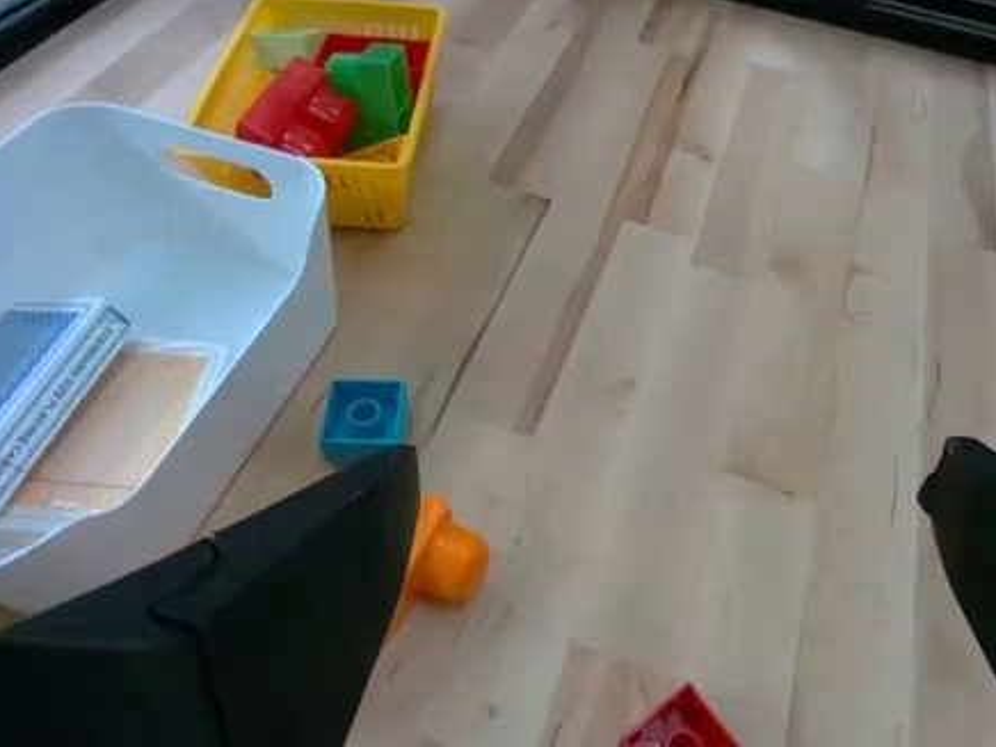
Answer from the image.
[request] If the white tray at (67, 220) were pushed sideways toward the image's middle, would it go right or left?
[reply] right
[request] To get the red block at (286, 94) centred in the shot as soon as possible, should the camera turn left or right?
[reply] left
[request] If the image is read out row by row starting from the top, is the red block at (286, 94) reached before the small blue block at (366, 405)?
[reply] yes
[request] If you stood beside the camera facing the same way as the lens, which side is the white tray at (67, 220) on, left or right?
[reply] left
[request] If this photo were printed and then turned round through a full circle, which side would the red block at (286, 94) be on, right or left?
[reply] left
